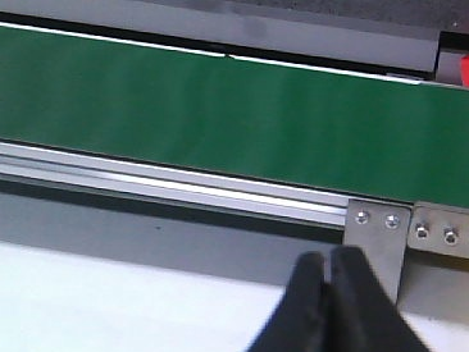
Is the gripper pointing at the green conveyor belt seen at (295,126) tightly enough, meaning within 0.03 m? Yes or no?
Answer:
no
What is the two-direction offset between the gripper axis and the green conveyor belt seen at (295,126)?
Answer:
left by 0.022 m and down by 0.064 m
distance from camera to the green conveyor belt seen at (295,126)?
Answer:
0.385 m
